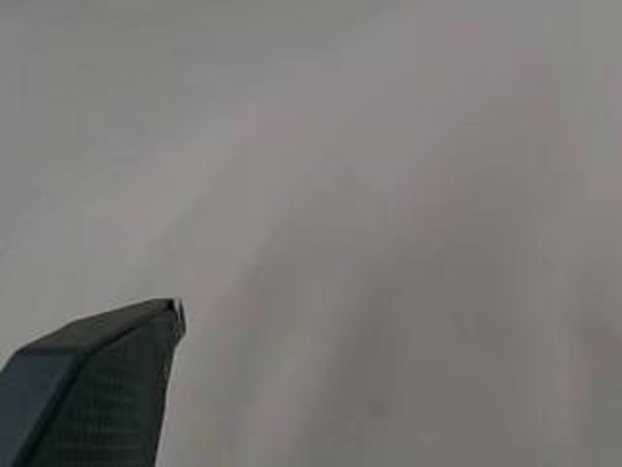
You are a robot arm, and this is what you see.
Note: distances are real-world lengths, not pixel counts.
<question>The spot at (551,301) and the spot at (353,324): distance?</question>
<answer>Roughly 0.045 metres.</answer>
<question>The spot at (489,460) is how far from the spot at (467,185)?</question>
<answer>Roughly 0.079 metres.</answer>
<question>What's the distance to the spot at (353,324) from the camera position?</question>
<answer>Roughly 0.167 metres.</answer>
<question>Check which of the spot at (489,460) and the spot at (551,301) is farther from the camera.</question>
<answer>The spot at (551,301).</answer>
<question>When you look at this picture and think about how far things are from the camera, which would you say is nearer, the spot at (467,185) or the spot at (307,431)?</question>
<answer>The spot at (307,431).</answer>
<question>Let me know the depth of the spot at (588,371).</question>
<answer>Roughly 0.153 metres.</answer>
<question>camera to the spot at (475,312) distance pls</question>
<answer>Roughly 0.166 metres.</answer>
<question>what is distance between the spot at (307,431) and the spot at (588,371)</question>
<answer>Roughly 0.060 metres.</answer>
